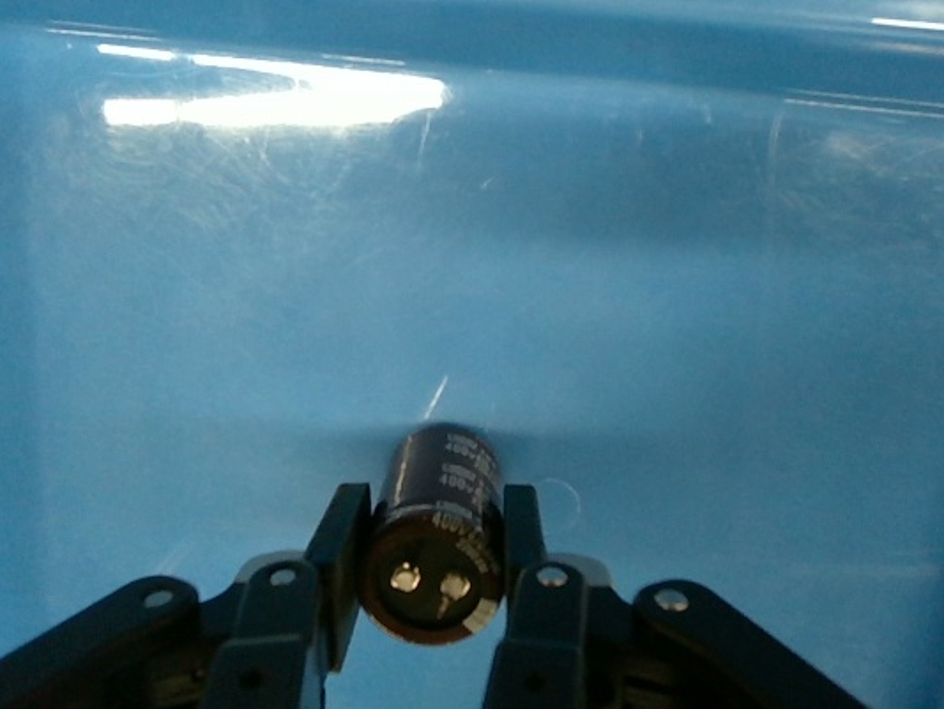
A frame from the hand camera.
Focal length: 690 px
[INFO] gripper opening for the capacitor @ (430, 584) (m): 0.026
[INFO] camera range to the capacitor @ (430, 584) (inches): 5.3
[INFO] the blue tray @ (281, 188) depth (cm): 16.8
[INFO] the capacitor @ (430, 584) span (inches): 2.0
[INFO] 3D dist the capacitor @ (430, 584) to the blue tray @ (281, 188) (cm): 9.8
